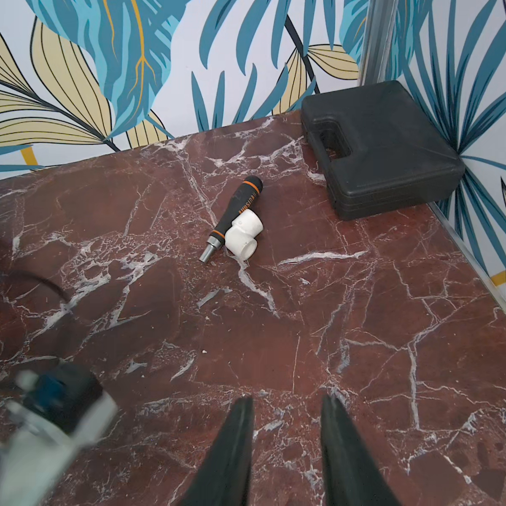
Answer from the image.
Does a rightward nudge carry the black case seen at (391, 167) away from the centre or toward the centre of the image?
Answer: away from the centre
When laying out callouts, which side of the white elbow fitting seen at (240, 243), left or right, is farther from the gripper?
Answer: left
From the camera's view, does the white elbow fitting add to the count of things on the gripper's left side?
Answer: yes
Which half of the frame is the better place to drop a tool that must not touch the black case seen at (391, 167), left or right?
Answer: left
